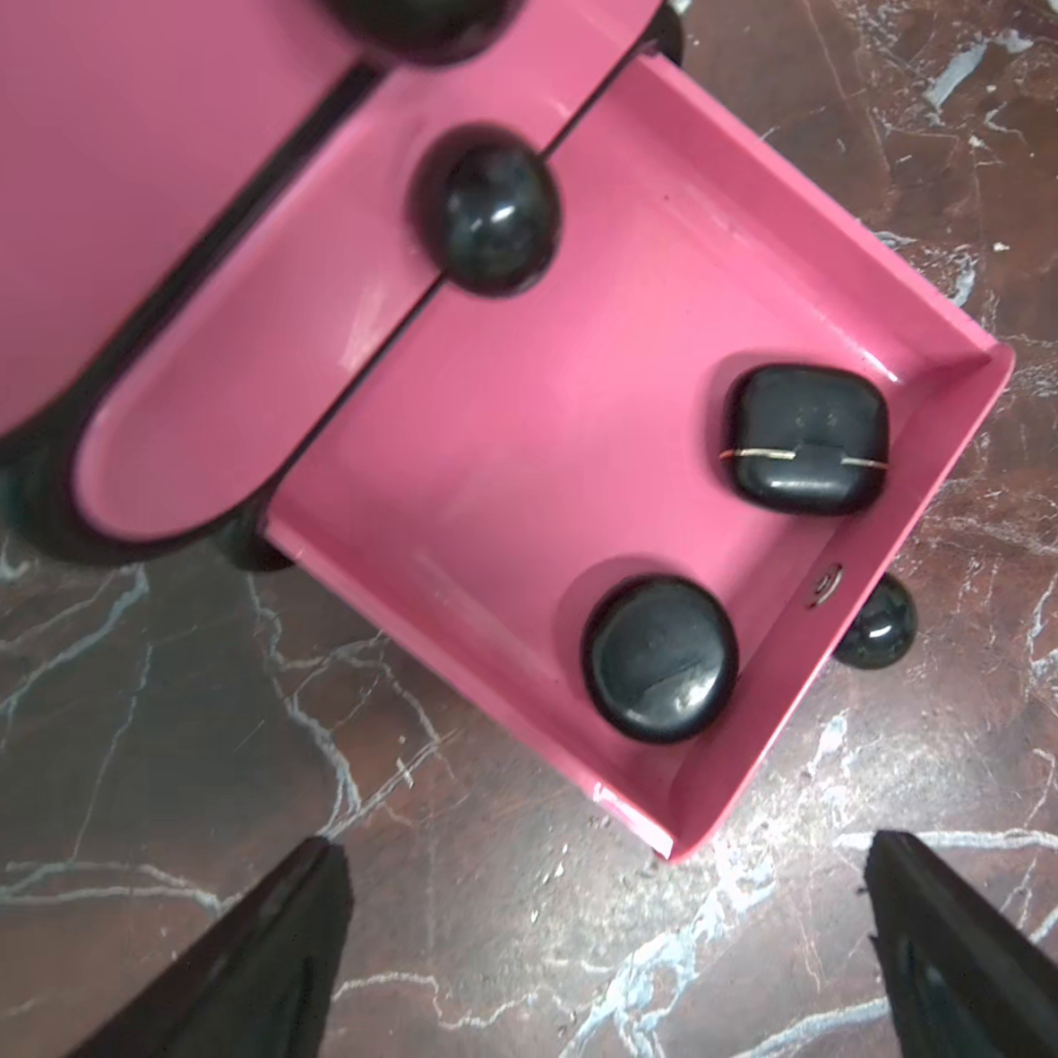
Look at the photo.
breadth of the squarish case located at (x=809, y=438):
2 in
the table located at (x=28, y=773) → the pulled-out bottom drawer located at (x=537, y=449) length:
8 in
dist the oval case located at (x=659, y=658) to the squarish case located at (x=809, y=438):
3 in
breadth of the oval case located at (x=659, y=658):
2 in
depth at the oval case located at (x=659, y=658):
7 in
